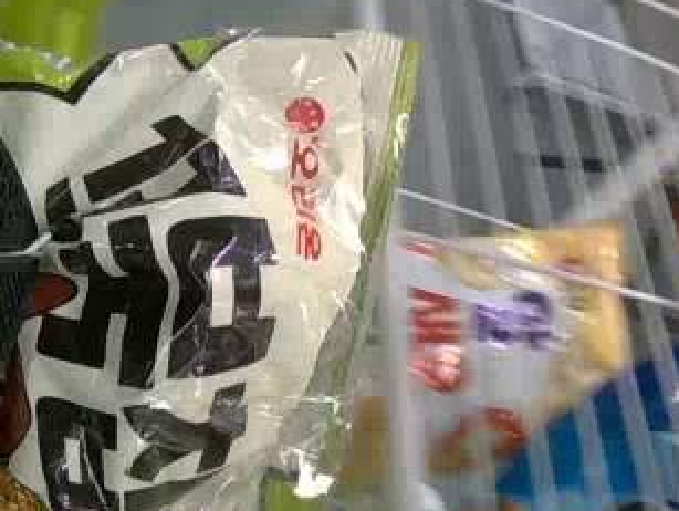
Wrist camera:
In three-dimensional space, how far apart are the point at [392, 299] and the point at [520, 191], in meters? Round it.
approximately 1.66 meters

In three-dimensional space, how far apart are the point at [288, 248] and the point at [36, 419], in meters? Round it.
approximately 0.07 meters

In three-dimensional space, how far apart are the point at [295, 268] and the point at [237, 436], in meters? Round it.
approximately 0.04 meters

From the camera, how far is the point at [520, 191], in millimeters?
approximately 1915 millimeters

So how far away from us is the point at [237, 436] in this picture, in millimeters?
approximately 191 millimeters

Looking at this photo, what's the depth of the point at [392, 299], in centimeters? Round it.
approximately 30 centimeters

